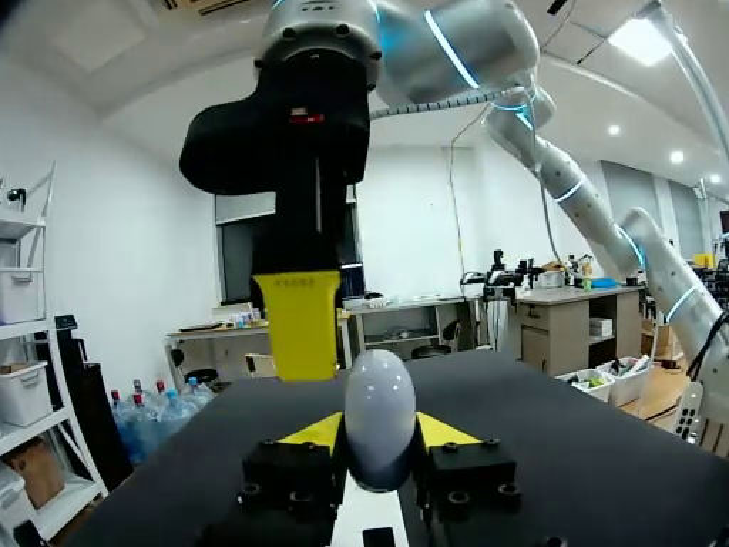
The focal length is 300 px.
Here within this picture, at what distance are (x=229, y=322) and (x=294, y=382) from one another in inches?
80.24

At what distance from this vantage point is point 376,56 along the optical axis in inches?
6.75

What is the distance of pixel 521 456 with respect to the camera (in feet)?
0.83

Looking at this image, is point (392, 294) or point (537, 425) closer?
point (537, 425)

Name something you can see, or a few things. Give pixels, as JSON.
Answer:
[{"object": "case", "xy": [379, 418]}]

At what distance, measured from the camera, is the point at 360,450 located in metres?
0.08

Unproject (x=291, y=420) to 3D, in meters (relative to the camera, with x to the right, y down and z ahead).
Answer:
(-0.121, 0.234, 0.431)

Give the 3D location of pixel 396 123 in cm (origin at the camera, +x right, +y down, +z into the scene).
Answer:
(28.8, -144.3, 260.5)

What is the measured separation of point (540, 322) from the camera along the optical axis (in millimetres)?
1649

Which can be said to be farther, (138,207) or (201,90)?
(138,207)

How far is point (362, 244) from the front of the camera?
2.92 meters

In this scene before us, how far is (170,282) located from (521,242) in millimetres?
3492

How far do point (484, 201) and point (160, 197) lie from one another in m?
3.21

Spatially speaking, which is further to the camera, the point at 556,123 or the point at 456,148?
the point at 456,148

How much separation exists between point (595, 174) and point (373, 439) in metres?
4.33

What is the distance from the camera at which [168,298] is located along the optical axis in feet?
7.64

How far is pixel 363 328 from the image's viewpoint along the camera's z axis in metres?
2.74

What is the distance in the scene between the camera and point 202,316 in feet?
9.20
